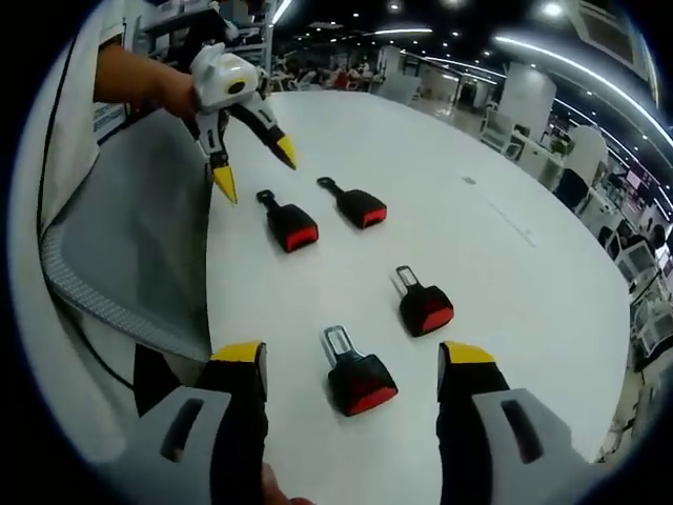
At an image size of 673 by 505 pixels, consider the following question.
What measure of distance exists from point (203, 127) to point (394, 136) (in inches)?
23.84

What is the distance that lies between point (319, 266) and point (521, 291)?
34.1 centimetres

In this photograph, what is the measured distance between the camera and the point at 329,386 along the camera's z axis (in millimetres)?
180

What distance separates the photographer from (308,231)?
281 millimetres

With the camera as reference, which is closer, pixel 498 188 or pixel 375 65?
pixel 498 188

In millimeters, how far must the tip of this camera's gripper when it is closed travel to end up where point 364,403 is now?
69

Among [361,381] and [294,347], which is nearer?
[361,381]

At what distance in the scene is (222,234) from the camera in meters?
0.300

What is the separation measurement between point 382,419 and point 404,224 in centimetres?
29.6

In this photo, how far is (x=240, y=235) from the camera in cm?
30.3

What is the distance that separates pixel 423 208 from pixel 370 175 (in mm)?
137

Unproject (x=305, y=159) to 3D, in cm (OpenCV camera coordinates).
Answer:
(-8.2, -21.7, 48.3)

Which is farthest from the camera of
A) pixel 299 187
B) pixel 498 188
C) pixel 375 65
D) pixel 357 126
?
pixel 375 65

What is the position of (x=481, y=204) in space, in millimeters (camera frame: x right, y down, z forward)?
(346, -118, 463)

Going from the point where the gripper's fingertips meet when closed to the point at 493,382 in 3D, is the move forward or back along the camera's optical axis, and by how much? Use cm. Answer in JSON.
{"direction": "back", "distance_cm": 6.7}

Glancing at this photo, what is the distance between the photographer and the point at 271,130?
0.802ft

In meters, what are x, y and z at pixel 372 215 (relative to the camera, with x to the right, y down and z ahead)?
(0.048, -0.056, 0.331)

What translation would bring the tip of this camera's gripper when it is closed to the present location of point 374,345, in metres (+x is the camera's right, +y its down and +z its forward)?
(0.031, 0.034, 0.089)

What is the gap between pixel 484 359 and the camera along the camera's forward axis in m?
0.074

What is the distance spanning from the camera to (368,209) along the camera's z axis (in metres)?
0.323

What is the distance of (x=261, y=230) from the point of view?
12.37 inches

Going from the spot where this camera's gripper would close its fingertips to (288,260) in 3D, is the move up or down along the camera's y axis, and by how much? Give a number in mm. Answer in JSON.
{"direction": "up", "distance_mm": 51}

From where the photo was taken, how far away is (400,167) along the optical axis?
50.1 centimetres

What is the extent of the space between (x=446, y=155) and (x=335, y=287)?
24.15 inches

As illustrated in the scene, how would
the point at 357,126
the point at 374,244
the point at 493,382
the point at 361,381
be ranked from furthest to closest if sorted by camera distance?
the point at 357,126
the point at 374,244
the point at 361,381
the point at 493,382

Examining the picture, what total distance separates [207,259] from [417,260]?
0.971 feet

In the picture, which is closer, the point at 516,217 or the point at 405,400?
the point at 405,400
